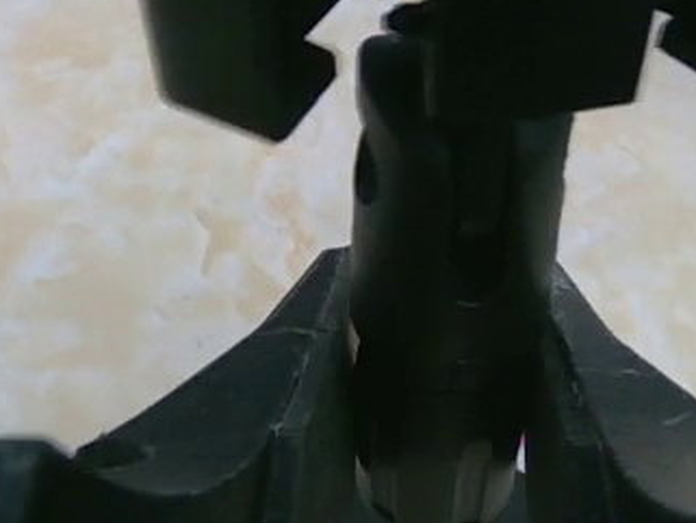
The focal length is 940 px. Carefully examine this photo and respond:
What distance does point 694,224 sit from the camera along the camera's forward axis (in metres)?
0.33

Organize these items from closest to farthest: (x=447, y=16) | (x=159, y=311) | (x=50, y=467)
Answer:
1. (x=50, y=467)
2. (x=447, y=16)
3. (x=159, y=311)

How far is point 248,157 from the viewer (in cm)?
34.2

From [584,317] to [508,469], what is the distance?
0.03 m

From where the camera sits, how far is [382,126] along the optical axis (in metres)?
0.09

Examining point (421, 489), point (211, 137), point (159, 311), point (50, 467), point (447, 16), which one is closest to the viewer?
point (50, 467)

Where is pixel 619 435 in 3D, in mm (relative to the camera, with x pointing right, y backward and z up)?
(23, -79, -15)

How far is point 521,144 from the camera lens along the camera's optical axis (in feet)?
0.28

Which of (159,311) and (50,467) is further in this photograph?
(159,311)

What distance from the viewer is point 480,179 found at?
3.47 inches

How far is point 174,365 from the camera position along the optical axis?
29.0 cm

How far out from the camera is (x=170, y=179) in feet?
1.10

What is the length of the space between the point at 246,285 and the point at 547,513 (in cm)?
20.9

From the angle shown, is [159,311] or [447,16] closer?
[447,16]

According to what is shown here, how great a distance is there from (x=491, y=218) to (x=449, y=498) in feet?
0.16

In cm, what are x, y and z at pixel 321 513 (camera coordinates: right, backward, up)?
(-0.2, -9.9, -2.5)

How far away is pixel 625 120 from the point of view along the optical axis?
0.35 metres

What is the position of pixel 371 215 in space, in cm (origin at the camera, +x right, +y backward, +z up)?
(0.3, -9.8, 0.5)

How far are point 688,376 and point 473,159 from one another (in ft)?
0.75

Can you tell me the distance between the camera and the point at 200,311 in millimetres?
302

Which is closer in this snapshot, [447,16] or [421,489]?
[447,16]

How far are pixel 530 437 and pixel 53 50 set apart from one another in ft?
1.00

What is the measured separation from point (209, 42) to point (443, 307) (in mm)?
41
